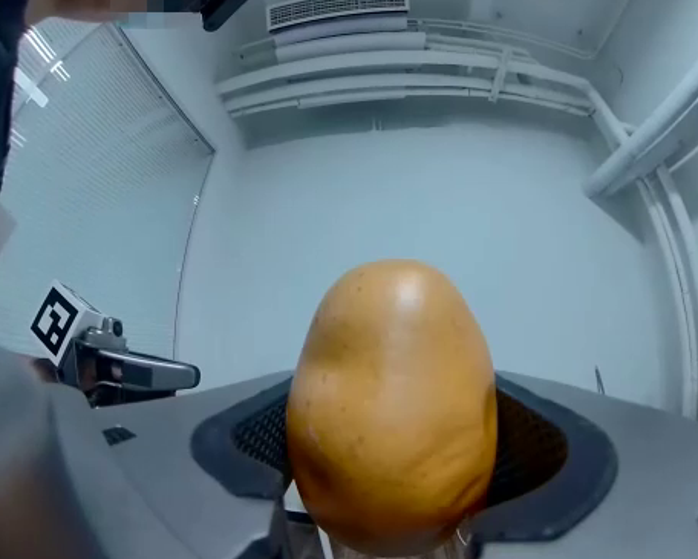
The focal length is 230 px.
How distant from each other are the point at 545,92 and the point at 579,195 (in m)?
0.882

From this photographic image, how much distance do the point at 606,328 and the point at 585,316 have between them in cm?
21.9

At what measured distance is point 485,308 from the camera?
46.73 inches

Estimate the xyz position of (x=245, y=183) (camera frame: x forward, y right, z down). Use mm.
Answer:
(1740, -848, -744)

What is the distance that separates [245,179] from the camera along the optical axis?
175.0 centimetres

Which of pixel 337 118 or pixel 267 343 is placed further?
pixel 337 118

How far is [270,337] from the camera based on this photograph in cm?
138.7

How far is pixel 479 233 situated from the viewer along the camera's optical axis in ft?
4.217

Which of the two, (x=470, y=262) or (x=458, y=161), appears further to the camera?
(x=458, y=161)

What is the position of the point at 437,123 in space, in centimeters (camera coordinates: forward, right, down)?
(154.4, 67.5, -128.5)

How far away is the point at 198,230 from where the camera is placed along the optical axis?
4.603 ft

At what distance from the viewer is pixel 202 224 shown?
4.700 feet

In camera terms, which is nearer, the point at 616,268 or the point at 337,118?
the point at 616,268

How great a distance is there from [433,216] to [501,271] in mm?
557

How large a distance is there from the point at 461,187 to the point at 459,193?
0.056 meters

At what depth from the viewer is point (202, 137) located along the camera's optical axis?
4.418 feet

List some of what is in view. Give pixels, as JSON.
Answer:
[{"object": "food", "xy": [394, 402]}]

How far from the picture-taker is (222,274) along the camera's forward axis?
156.4cm
